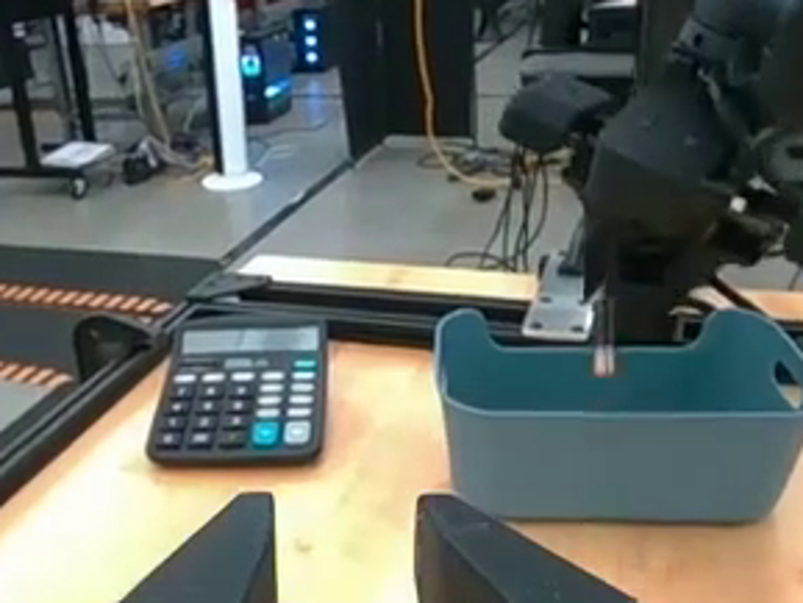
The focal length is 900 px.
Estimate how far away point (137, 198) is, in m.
4.477
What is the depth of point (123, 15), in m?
4.871
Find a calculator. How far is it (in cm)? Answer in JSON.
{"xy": [245, 395], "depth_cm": 63.6}
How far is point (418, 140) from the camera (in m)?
4.911
